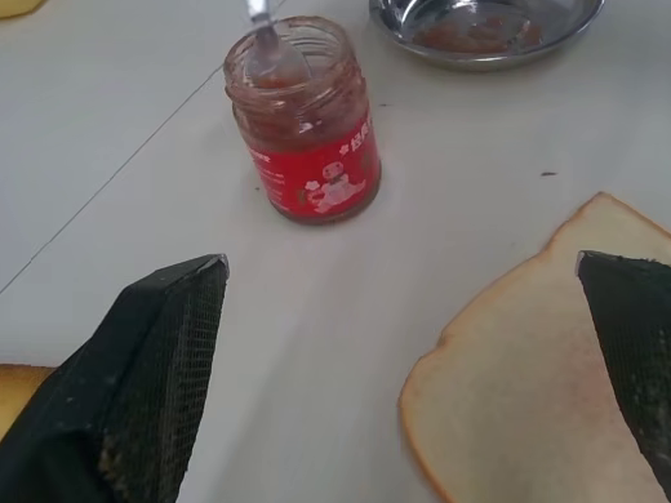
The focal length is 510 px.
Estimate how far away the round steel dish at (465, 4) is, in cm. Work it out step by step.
Actual size: about 13.8 cm
Edge pixels: (369, 4), (601, 4)
Apparent size = 601 - 369 = 232 px
Depth = focal length * actual size / apparent size = 510 * 13.8 / 232 = 30.3 cm
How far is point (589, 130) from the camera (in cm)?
25.8
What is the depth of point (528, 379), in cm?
17.5
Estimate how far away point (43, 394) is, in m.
0.060
